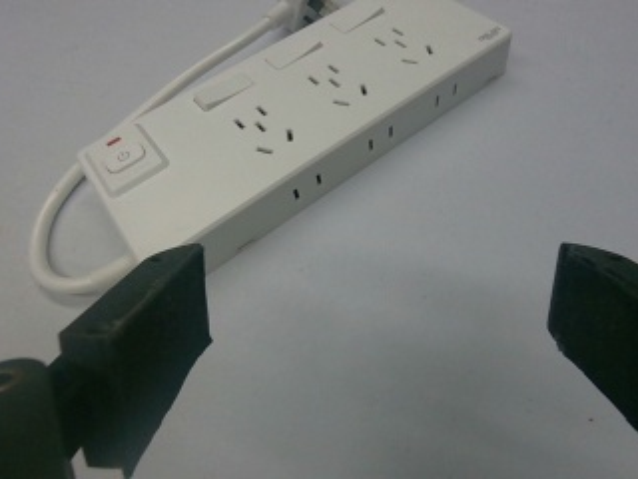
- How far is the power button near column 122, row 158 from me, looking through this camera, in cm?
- 20cm
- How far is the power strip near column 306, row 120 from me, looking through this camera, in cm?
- 20cm
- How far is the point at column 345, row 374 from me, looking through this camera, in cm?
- 16cm
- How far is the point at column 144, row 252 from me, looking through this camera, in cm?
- 17cm
